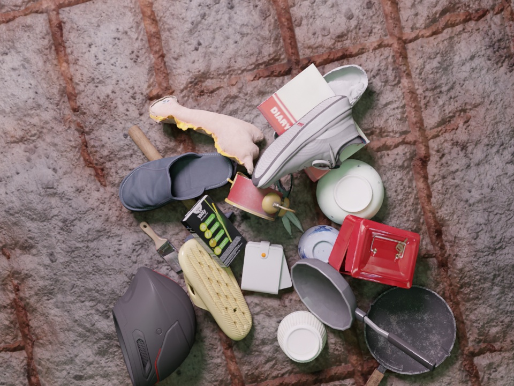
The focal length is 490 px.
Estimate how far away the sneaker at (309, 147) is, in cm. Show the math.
Edge pixels: (255, 186), (351, 108)
Actual span across the view: about 25.7 cm
Span in the image = sqrt((351 - 255)^2 + (186 - 108)^2) = 124 px
Depth = focal length * actual span / span in the image = 490 * 25.7 / 124 = 101.6 cm
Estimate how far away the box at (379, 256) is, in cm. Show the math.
Edge pixels: (334, 242), (415, 265)
Actual span across the view: about 18.2 cm
Span in the image = sqrt((415 - 334)^2 + (265 - 242)^2) = 84 px
Depth = focal length * actual span / span in the image = 490 * 18.2 / 84 = 106.2 cm
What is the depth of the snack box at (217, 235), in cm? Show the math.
Edge pixels: (193, 206), (237, 255)
Actual span across the view: about 14.6 cm
Span in the image = sqrt((237 - 193)^2 + (255 - 206)^2) = 66 px
Depth = focal length * actual span / span in the image = 490 * 14.6 / 66 = 108.4 cm
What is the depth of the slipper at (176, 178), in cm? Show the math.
Edge pixels: (118, 195), (234, 164)
Actual span across the view: about 26.3 cm
Span in the image = sqrt((234 - 118)^2 + (195 - 164)^2) = 120 px
Depth = focal length * actual span / span in the image = 490 * 26.3 / 120 = 107.4 cm
